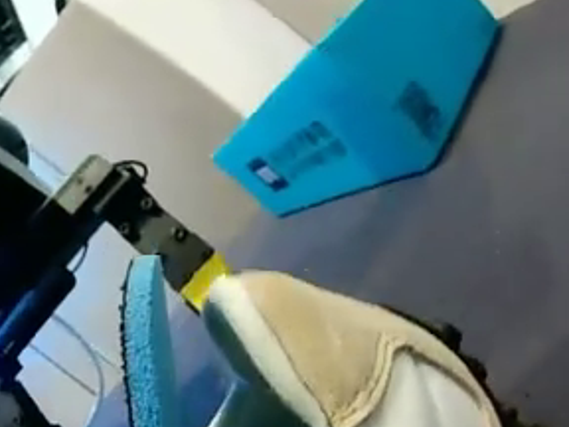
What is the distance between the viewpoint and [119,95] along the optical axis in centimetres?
163.0

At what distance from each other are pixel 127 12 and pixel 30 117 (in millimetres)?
653

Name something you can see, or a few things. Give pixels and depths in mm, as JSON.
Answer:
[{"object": "thin blue insole", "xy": [147, 364], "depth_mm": 74}, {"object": "teal shoebox", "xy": [364, 95], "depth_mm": 341}]

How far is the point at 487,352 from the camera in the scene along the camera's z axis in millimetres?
169

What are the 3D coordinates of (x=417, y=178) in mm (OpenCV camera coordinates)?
(121, -35, 365)

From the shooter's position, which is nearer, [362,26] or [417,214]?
[417,214]

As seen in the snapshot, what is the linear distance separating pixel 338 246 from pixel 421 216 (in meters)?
0.108

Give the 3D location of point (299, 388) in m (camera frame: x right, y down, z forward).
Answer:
(0.004, 0.035, 0.079)

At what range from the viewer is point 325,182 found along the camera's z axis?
19.49 inches

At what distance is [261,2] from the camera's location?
2032 mm

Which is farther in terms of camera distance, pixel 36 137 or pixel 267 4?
pixel 267 4

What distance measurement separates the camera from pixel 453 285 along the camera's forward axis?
0.225 meters

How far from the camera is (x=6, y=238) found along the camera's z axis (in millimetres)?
152

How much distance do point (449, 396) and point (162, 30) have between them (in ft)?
5.968

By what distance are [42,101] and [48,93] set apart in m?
0.048

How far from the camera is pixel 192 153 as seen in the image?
1712 millimetres

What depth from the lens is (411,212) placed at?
0.330 meters

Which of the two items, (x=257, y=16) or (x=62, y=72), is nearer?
(x=62, y=72)
